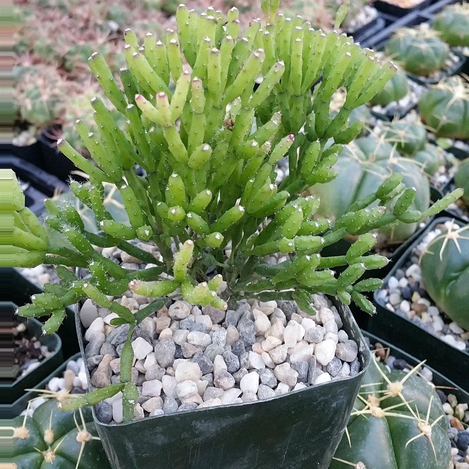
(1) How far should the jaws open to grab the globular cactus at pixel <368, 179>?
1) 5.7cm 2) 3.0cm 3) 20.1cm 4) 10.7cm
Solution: 1)
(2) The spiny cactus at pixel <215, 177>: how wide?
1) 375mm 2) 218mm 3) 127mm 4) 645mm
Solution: 3)
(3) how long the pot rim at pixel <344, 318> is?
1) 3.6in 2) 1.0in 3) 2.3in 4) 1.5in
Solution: 1)
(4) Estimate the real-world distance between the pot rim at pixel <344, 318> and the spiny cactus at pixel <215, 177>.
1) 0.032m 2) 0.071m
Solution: 2)
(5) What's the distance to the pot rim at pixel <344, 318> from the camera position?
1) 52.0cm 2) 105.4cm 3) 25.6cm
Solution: 3)
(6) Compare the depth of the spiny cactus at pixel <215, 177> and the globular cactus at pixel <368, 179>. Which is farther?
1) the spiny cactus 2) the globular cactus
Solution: 2)
